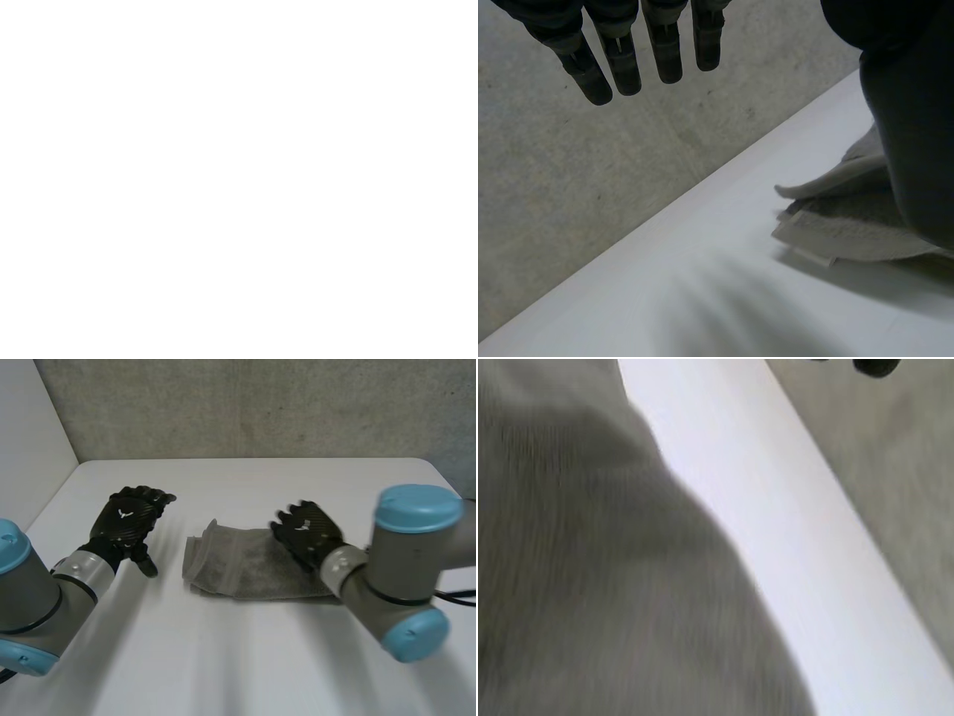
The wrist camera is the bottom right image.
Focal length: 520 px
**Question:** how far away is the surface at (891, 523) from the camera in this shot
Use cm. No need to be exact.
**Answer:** 64 centimetres.

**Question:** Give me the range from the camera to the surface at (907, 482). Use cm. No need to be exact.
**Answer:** 62 centimetres.

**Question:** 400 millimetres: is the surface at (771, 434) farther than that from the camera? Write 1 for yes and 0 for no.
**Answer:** 1

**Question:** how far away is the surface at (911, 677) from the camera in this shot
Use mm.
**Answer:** 530 millimetres.

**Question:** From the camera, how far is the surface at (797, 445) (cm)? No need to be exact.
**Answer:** 62 centimetres.

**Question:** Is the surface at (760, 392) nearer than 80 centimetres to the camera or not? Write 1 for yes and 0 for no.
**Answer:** 1

